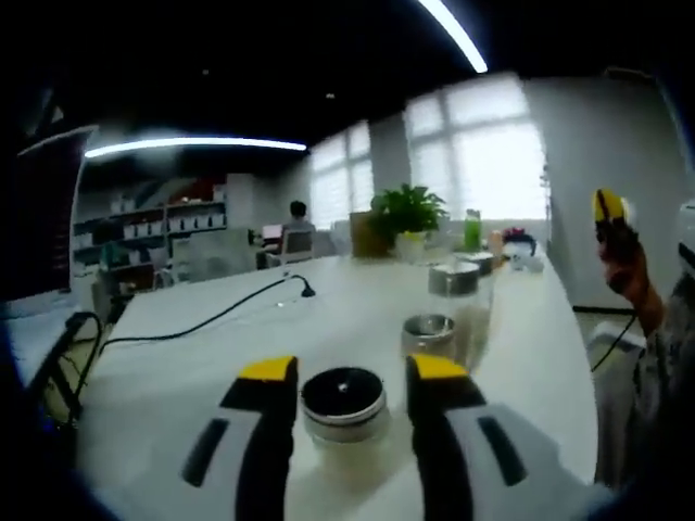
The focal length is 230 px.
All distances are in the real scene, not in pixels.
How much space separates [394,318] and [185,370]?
35.9 cm

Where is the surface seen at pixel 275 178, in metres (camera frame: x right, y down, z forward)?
(-2.049, -2.079, 5.464)

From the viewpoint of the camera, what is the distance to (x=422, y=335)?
0.157 meters

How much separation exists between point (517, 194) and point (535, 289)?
79.99 inches

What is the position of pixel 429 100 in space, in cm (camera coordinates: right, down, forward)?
(100.0, -207.1, 234.4)

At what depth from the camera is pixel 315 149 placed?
13.858ft

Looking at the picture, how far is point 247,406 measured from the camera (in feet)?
0.210

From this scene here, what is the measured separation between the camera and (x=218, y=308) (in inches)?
19.57

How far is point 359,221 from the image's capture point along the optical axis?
47.49 inches

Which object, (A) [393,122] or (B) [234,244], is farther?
(A) [393,122]

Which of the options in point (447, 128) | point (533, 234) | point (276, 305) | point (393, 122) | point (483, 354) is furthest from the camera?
point (393, 122)

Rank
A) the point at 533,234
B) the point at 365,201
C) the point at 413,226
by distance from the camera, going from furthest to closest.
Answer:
the point at 365,201 → the point at 533,234 → the point at 413,226

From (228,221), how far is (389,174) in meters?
3.628

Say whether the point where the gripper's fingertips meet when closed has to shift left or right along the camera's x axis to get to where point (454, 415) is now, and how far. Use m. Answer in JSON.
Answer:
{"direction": "right", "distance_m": 0.037}

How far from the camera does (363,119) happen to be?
10.558 feet

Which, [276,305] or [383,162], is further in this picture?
[383,162]

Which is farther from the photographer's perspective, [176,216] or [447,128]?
[176,216]

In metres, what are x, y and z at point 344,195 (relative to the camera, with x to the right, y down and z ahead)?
(-0.149, -1.062, 3.801)

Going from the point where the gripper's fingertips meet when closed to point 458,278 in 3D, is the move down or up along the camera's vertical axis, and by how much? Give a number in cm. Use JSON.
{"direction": "up", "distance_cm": 3.1}

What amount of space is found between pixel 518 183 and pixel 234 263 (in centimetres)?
266.9

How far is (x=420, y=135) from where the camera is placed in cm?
257.8

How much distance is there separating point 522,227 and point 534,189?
0.430m

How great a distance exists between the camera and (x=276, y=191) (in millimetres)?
5600

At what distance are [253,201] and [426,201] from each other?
4.891 metres

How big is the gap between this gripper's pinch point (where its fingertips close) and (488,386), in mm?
175

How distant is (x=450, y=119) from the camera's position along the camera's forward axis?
2231 mm

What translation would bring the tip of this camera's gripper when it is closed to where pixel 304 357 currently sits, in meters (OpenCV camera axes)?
(-0.064, 0.086, 0.162)
